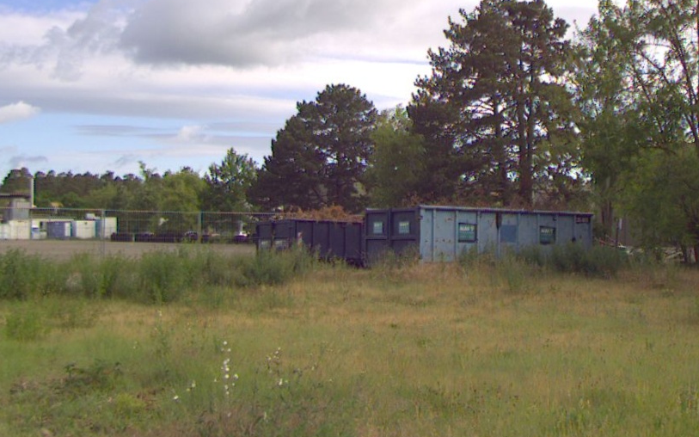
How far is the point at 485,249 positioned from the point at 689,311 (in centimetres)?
838

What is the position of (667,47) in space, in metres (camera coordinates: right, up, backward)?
(8.31, 4.28, -21.85)

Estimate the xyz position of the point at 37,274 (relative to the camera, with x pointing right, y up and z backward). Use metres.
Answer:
(-5.42, -0.94, -14.87)

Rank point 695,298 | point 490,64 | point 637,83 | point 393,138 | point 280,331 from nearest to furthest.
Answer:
1. point 280,331
2. point 695,298
3. point 637,83
4. point 490,64
5. point 393,138

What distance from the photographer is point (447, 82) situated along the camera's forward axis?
61498mm

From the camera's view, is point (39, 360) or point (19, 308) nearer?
point (39, 360)

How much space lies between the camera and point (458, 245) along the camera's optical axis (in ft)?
70.4

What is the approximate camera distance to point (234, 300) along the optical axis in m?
14.9

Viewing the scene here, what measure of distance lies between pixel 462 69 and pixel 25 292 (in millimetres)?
54130

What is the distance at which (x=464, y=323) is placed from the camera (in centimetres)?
1233

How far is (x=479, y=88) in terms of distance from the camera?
64598 millimetres

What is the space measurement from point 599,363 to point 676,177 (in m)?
13.3

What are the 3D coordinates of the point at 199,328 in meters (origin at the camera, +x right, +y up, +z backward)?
(-1.88, -1.33, -10.75)

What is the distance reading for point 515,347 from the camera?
9530 millimetres

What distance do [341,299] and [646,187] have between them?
998 centimetres

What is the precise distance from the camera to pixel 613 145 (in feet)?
69.7

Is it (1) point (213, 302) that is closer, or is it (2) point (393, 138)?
(1) point (213, 302)

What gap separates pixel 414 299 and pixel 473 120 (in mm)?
46942

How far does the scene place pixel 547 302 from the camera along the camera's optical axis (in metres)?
14.7

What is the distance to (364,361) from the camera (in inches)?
329

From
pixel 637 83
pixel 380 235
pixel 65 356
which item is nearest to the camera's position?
pixel 65 356

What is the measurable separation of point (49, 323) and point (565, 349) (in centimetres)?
711

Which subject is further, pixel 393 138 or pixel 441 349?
pixel 393 138
